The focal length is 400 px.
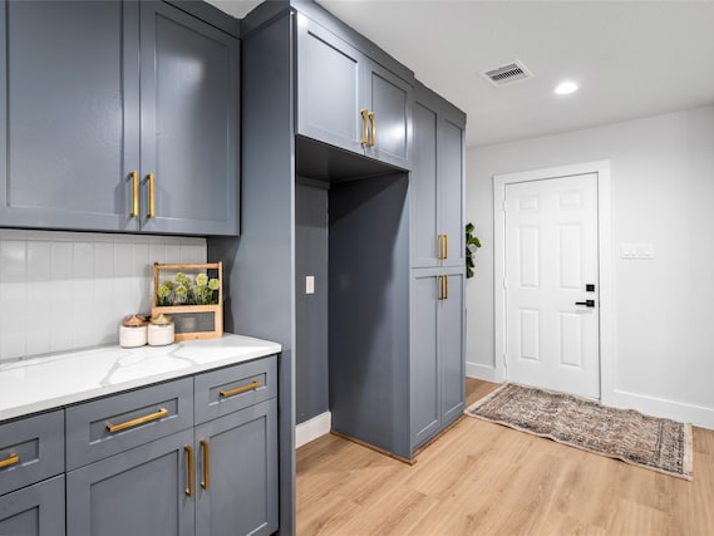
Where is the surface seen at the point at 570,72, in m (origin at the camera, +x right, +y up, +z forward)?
(1.35, 1.24, 2.52)

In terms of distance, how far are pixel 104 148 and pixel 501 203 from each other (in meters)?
3.48

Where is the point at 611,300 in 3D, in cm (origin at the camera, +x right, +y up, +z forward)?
(219, -28, 342)

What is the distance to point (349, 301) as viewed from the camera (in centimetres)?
279

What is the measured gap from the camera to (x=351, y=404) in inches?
110

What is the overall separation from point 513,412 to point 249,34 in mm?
3231

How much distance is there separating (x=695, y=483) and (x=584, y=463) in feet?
1.84

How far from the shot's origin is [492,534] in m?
1.89

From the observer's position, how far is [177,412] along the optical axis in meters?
1.43

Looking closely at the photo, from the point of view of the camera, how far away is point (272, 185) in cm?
183

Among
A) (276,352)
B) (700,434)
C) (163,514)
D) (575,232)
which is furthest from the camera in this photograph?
(575,232)

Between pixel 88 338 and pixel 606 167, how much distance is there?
154 inches

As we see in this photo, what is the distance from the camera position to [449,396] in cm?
301

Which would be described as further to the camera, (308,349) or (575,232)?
(575,232)

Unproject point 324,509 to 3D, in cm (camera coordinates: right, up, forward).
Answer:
(-17, -125, 207)

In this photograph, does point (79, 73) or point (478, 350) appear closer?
point (79, 73)

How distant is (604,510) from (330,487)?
1445mm

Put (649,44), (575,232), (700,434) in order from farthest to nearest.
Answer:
(575,232) → (700,434) → (649,44)

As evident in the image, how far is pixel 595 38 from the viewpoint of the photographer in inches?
85.0

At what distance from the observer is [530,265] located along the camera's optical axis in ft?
12.7

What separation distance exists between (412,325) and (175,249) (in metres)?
1.44

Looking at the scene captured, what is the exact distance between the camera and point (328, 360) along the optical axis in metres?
2.91

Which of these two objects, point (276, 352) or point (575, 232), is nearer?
point (276, 352)
